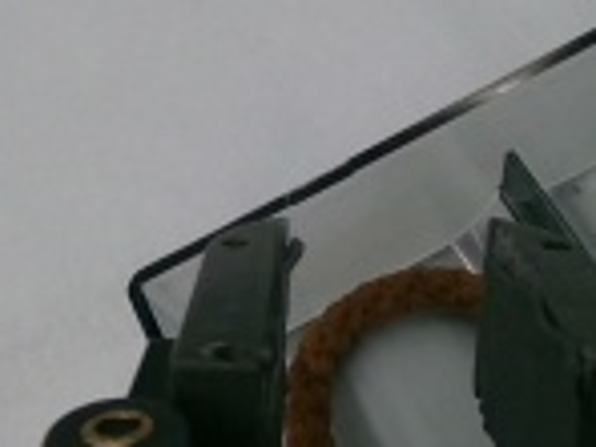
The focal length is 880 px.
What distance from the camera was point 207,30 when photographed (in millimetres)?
196

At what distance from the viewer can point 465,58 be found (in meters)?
0.18

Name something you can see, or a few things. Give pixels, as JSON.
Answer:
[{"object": "brown braided ring", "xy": [392, 440]}]

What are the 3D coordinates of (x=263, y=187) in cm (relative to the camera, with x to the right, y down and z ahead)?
(-0.7, -0.7, 17.7)

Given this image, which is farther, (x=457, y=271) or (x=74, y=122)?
(x=74, y=122)

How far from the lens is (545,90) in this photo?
12.9cm

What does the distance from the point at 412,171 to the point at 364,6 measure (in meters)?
0.07

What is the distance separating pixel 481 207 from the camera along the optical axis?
15.6 centimetres

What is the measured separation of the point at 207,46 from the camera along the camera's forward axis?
0.19 metres

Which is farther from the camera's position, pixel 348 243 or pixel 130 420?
pixel 348 243

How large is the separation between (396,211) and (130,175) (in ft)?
0.23

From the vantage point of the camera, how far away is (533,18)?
0.18 metres

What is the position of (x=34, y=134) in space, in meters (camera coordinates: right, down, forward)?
(-0.058, -0.020, 0.193)

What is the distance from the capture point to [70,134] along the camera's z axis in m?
0.19

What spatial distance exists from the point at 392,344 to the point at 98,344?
0.06 meters

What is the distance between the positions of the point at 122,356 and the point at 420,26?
0.301 ft

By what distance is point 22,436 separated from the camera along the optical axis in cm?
16.5

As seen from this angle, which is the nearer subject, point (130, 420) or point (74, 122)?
point (130, 420)
